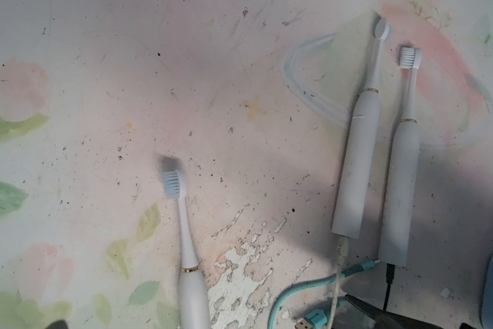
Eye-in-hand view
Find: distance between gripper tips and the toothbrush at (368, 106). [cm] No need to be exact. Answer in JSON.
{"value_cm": 26}

